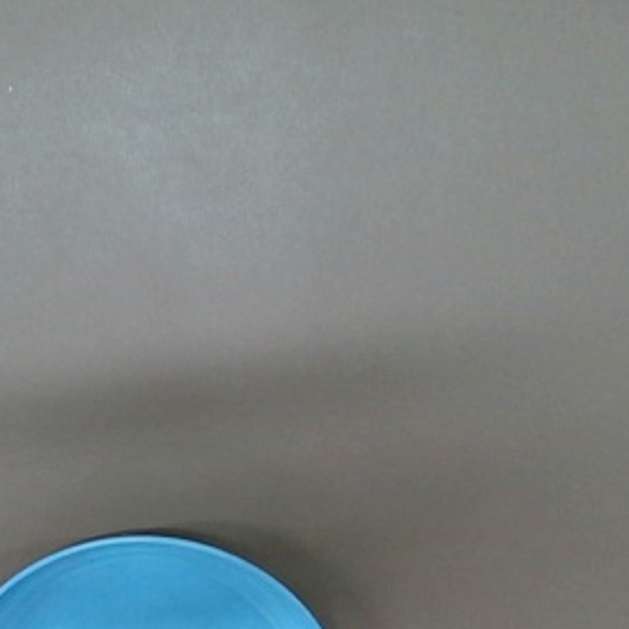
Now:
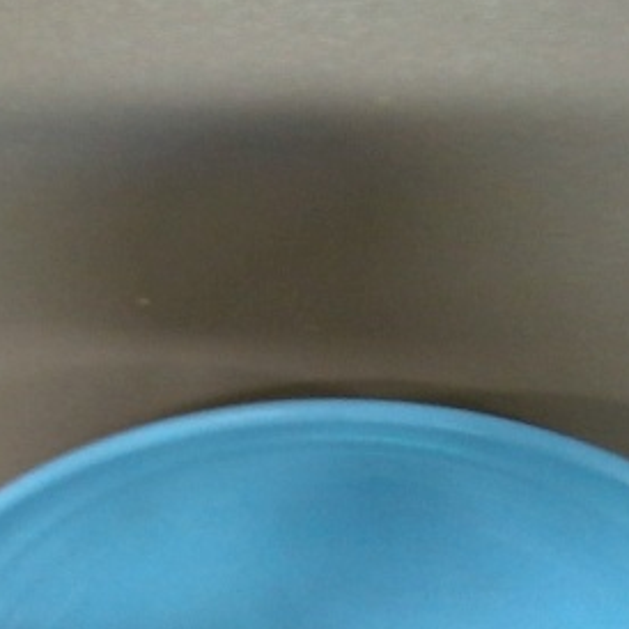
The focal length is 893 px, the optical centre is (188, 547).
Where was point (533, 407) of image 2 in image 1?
[169, 534]
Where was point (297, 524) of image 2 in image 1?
[100, 592]
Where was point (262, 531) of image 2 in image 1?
[88, 597]
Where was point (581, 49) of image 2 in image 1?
[143, 428]
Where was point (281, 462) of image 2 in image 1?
[88, 570]
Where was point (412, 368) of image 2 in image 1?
[124, 529]
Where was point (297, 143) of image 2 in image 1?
[67, 468]
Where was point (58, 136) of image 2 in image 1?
out of view
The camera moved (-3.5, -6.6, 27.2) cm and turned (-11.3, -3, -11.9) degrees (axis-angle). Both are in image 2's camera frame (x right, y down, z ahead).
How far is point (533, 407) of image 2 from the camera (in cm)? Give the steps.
Match in image 1: (169, 534)
Lens distortion: small
Without the rotation = (169, 534) rotated by (11.3, 3, 11.9) degrees = (237, 357)
Parallax in x = 237 - 533 = -296 px
Pixels from centre = 237 - 188 = 49 px
Depth = (focal length * move right - pixels from centre * move ahead) / parallax = (893 * (-3.5) - 49 * 27.2) / (-296) = (-3125.5 - 1332.8) / (-296) = -4458.3 / (-296) = 15.1 cm
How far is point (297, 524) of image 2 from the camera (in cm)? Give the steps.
Match in image 1: (100, 592)
Lens distortion: small
Without the rotation = (100, 592) rotated by (11.3, 3, 11.9) degrees = (157, 402)
Parallax in x = 157 - 297 = -140 px
Pixels from centre = 157 - 188 = -31 px
Depth = (focal length * move right - pixels from centre * move ahead) / parallax = (893 * (-3.5) - (-31) * 27.2) / (-140) = (-3125.5 - (-843.2)) / (-140) = -2282.3 / (-140) = 16.3 cm
